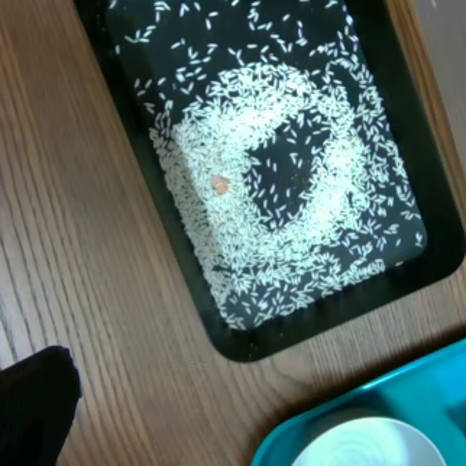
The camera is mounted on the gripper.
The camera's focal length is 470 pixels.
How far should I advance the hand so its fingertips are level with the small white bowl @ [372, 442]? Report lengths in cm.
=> ~17.0 centimetres.
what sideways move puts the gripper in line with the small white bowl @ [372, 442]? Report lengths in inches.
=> 2.2 inches to the right.
